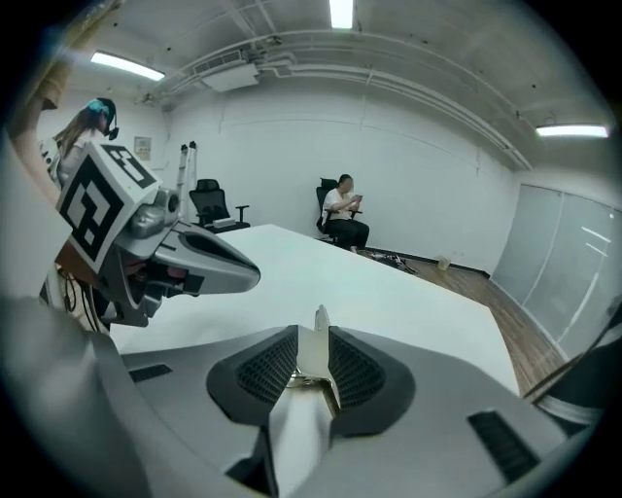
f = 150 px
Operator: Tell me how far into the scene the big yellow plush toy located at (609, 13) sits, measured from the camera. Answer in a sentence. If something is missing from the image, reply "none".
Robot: none
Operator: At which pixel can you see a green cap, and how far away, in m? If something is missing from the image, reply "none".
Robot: none
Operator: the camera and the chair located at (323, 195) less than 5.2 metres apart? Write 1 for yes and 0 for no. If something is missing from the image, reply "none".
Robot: 1
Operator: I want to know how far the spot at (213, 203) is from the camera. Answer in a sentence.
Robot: That's 1.76 metres.
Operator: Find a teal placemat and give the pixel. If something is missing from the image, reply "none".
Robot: none
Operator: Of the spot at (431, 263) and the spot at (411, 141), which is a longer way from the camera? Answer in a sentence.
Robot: That's the spot at (431, 263).
